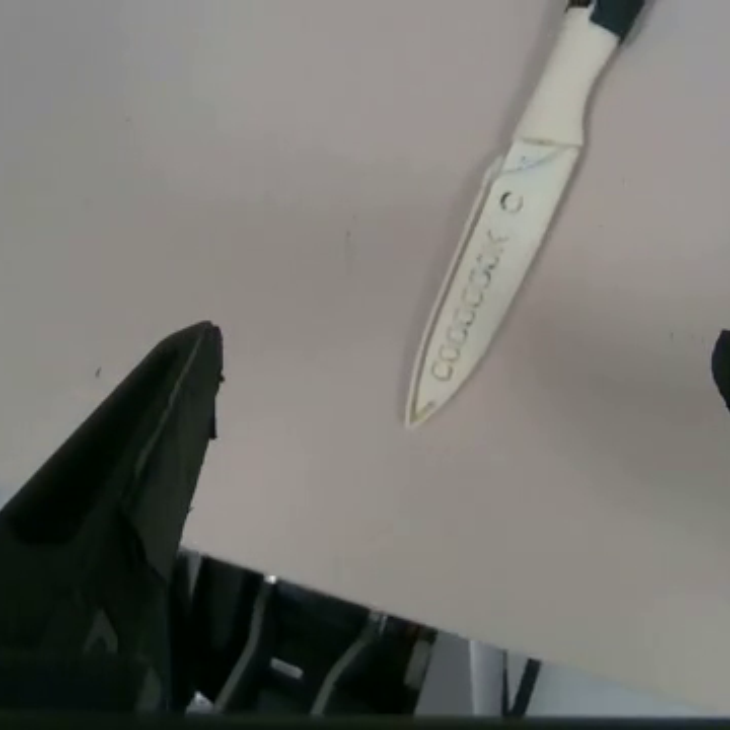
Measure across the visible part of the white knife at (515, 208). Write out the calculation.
Physical span ≈ 2.9 cm
Endpoints: (479, 192), (549, 224)
Apparent span = √((549 - 479)² + (224 - 192)²) = 77 px
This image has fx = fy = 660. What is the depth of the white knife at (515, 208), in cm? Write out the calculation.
Distance from the camera = focal length · physical span / apparent span = 660 · 2.9 / 77 = 24.9 cm
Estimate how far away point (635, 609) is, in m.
0.247
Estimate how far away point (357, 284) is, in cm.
26.0
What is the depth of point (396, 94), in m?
0.256
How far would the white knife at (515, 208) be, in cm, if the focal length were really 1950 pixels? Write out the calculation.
Distance from the camera = focal length · physical span / apparent span = 1950 · 2.9 / 77 = 73.4 cm
